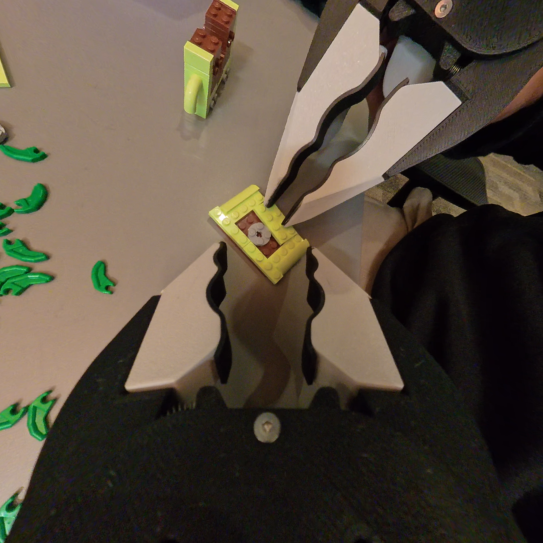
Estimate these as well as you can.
Input: Pick the farther one: pixel (188, 375) or pixel (446, 232).
Output: Pixel (446, 232)
Input: between pixel (343, 377) and pixel (231, 21) which is further from camera
Output: Pixel (231, 21)
Input: How far from the camera would you say pixel (449, 310) is?
Output: 15.4cm
Input: Judging from the image, how far is pixel (41, 31) from pixel (295, 332)?
Output: 25.9cm
Input: How far apart are pixel (343, 377) and pixel (446, 232) in real space, point to point?
Output: 18.4cm
Input: Depth to pixel (295, 332), please.
Output: 15.4cm
